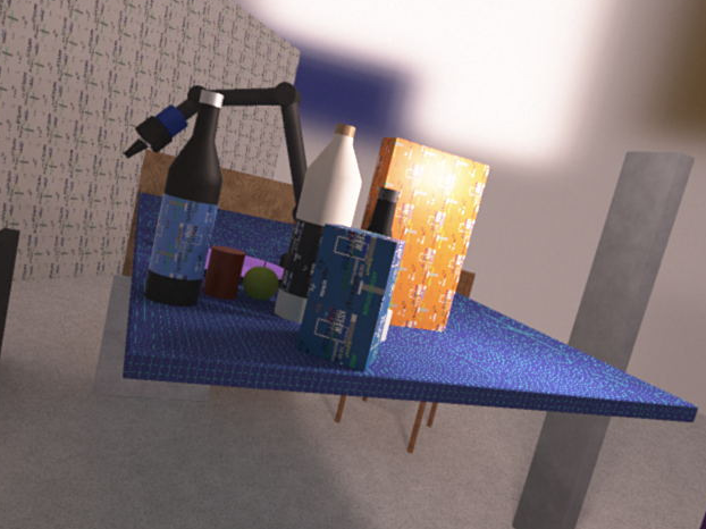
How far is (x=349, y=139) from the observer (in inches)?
31.71

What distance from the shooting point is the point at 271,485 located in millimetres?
1911

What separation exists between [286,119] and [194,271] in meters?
0.59

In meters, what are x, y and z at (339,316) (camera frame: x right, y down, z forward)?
(-0.017, 0.065, 0.660)

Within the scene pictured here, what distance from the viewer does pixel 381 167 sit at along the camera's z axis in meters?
0.90

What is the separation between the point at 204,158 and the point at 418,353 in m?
0.42

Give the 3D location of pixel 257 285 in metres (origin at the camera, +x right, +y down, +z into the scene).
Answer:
(-0.159, 0.035, 0.866)

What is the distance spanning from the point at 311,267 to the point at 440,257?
276 mm

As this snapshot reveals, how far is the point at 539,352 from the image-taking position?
102.9 cm

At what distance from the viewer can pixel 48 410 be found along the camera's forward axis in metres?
2.04

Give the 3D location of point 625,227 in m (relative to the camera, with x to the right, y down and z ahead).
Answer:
(0.932, -0.126, 1.796)

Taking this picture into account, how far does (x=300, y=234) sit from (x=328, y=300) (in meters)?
0.17

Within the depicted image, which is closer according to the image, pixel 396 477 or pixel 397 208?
pixel 397 208

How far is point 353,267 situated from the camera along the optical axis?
2.137ft

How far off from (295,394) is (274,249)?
1.42 metres

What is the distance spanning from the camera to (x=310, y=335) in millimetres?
672

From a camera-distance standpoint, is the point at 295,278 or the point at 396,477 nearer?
the point at 295,278

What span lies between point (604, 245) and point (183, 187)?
160.7 cm

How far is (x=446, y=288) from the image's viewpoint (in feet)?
3.22

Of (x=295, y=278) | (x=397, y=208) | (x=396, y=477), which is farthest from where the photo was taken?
(x=396, y=477)

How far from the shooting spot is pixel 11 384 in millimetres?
2166

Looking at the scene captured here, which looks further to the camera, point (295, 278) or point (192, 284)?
point (295, 278)

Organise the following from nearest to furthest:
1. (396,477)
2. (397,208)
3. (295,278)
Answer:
(295,278), (397,208), (396,477)
